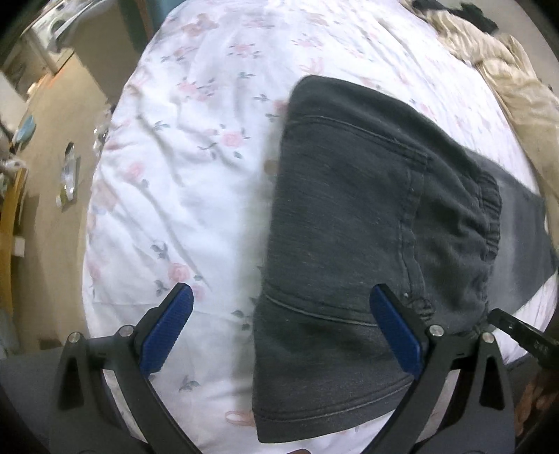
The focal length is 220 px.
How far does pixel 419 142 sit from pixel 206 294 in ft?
0.76

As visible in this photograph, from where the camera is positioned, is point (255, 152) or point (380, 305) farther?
point (255, 152)

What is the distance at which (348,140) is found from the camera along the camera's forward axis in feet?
0.49

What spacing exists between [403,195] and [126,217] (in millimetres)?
233

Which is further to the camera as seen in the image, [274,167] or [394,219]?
[274,167]

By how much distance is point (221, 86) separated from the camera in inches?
8.01

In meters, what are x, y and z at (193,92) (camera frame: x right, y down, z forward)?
(-0.099, -0.150, 0.195)

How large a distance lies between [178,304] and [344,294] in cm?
9.7

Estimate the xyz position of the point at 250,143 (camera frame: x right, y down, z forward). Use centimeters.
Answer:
(-2.8, -7.5, 18.9)

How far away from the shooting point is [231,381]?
0.14 metres

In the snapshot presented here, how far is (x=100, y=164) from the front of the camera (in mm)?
159

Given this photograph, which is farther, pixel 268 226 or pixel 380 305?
pixel 268 226

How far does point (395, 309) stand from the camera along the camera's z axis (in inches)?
3.10

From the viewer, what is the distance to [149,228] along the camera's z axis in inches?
6.03

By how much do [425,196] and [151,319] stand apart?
0.21 metres

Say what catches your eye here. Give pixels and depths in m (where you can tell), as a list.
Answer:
- crumpled beige blanket [506,80]
- bed [181,168]: 0.172 m

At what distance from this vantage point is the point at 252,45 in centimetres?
23.1

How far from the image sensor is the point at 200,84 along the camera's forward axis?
200 millimetres
